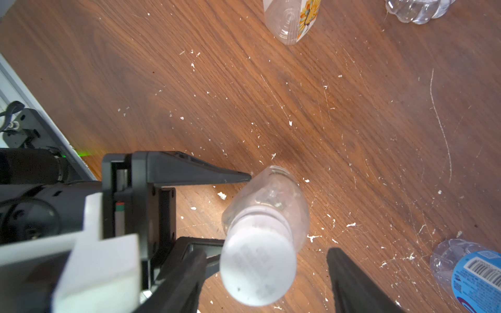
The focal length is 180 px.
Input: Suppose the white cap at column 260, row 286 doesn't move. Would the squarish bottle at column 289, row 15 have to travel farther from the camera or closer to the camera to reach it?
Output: closer
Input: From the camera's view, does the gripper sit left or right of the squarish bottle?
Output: left
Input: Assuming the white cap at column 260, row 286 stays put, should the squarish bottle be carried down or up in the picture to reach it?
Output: down
